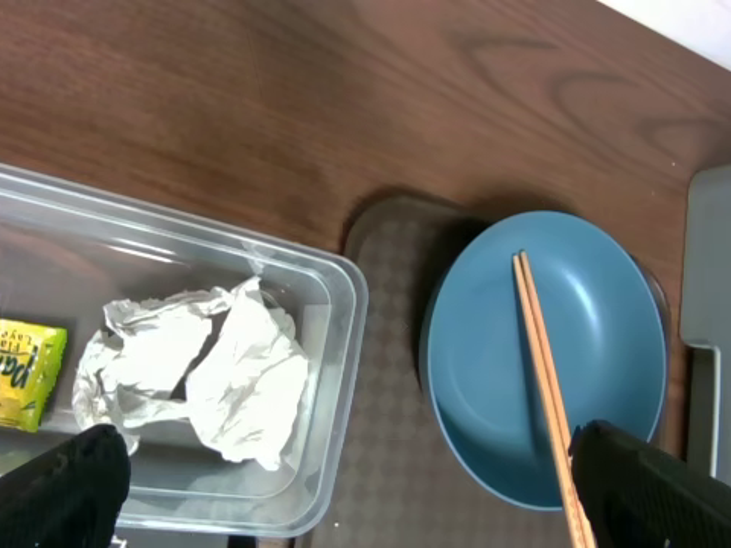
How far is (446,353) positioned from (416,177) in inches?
5.26

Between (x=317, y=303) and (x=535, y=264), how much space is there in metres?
0.199

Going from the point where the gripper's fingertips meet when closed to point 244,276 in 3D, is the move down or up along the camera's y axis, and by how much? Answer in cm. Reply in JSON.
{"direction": "up", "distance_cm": 3.2}

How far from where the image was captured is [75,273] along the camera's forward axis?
11.19 inches

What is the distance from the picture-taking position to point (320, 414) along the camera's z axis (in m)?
0.252

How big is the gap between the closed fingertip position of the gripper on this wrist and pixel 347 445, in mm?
251

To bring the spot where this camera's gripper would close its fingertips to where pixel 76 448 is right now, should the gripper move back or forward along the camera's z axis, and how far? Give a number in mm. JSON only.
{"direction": "back", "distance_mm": 17}

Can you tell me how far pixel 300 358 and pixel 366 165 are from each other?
0.161 metres

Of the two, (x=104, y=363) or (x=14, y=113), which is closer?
(x=104, y=363)

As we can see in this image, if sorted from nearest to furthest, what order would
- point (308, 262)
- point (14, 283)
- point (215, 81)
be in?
point (308, 262) → point (14, 283) → point (215, 81)

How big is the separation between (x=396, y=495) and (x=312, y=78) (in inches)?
11.81

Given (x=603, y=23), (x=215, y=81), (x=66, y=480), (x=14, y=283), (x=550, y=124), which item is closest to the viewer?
(x=66, y=480)

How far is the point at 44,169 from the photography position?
11.23 inches

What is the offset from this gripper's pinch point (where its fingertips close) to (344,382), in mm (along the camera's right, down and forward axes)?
(-6, 19, 145)

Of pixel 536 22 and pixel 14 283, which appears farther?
pixel 536 22

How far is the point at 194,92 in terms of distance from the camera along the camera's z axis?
1.057ft

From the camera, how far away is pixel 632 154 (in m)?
0.462

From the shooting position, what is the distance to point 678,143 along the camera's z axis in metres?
0.485

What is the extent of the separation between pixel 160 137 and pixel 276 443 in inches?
8.00

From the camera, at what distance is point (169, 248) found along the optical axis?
0.301 m

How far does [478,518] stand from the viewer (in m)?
0.363

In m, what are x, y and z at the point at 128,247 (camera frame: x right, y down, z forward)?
(-0.145, -0.016, 0.296)

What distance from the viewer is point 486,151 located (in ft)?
1.320

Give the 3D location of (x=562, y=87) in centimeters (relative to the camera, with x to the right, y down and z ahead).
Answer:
(17.2, -16.4, 43.9)

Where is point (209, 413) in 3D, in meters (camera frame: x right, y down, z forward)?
(-0.085, 0.075, 0.264)

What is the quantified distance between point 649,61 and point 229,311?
46.1cm
